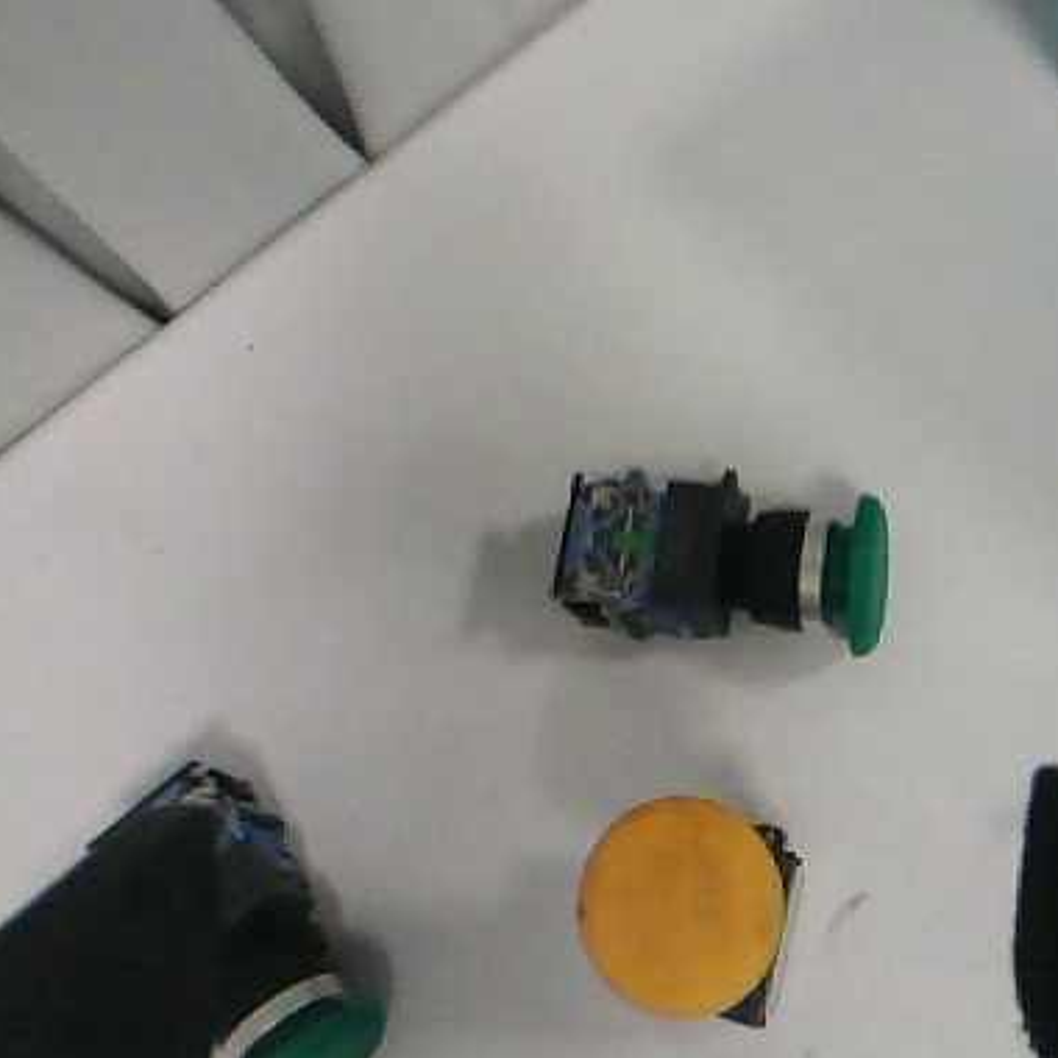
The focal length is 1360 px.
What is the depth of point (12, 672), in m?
0.387
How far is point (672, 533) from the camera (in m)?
0.330
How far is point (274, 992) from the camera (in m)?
0.310
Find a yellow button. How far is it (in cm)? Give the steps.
Position in the image: (683, 892)
Endpoints: (580, 907), (783, 907)
Apparent size = 783 − 580 = 203 px
True size ≈ 3.8 cm
Distance = focal length × true size ÷ apparent size = 1360 × 3.8 ÷ 203 = 25.5 cm
